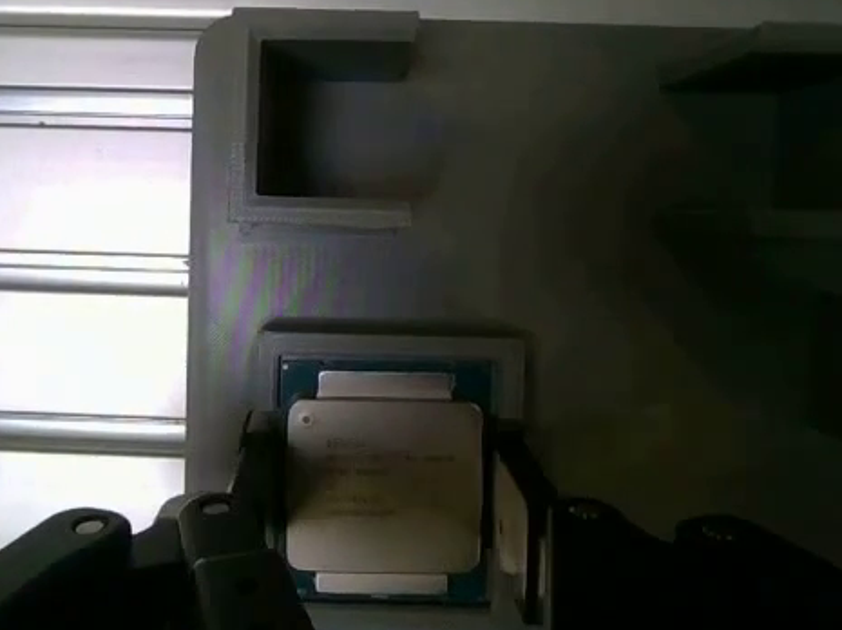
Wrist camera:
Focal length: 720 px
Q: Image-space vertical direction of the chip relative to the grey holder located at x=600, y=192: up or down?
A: down
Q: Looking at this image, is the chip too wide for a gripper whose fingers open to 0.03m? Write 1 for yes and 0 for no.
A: 1
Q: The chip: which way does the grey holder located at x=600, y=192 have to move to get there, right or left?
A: left
